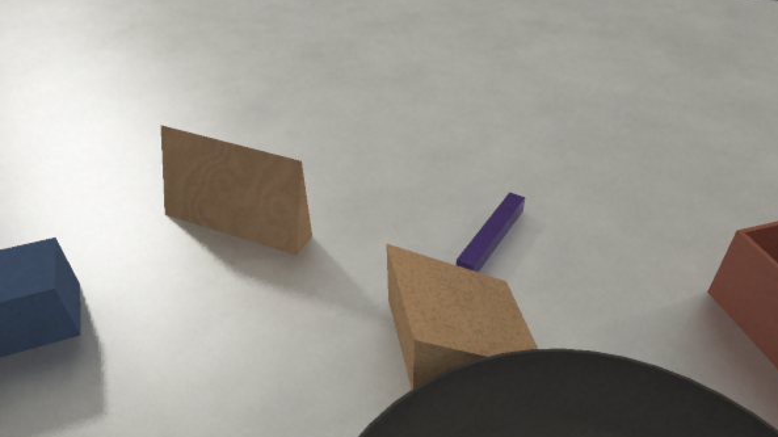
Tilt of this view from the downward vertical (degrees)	51
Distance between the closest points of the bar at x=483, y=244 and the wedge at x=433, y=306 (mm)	4
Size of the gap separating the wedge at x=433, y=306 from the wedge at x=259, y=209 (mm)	58
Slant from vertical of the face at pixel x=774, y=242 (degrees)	0
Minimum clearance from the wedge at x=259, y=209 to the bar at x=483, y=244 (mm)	81
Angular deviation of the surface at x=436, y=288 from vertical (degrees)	58
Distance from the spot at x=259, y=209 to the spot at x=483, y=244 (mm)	118
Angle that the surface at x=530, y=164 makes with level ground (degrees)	0
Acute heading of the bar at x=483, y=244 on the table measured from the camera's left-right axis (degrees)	58
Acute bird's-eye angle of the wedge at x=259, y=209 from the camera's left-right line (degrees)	25
